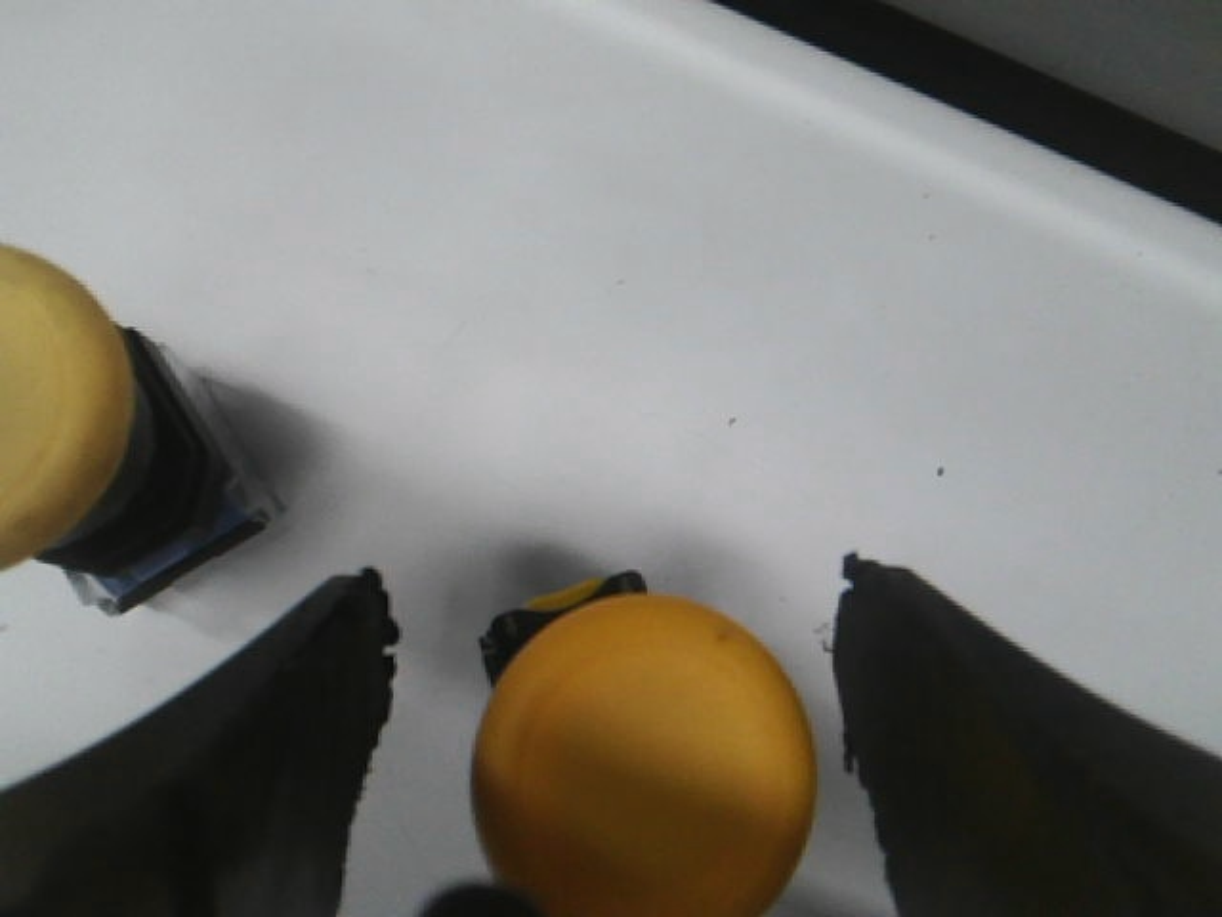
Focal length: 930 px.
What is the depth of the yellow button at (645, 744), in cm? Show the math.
Physical size: about 3.8 cm
Edge pixels: (476, 744), (814, 744)
Size in pixels = 814 - 476 = 338 px
Distance from the camera = focal length * physical size / size in pixels = 930 * 3.8 / 338 = 10.5 cm
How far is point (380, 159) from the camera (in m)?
0.19
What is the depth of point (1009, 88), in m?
0.21
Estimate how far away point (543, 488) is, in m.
0.18
